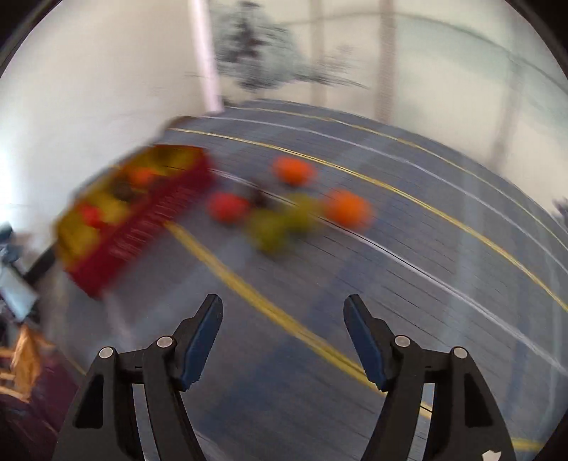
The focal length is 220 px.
* **camera range to the spot at pixel (x=103, y=225):** 241 mm
* **the spot at pixel (x=361, y=138) depth value:** 387 mm
* **true distance the spot at pixel (x=377, y=228) to the spot at pixel (x=103, y=225):** 362 mm
* **the spot at pixel (x=285, y=168)-the spot at pixel (x=259, y=191) closer to camera:** the spot at pixel (x=259, y=191)
* **the spot at pixel (x=435, y=229) z distance from camera:** 209 mm
* **the spot at pixel (x=254, y=71)-the spot at pixel (x=377, y=228) closer to camera:** the spot at pixel (x=377, y=228)
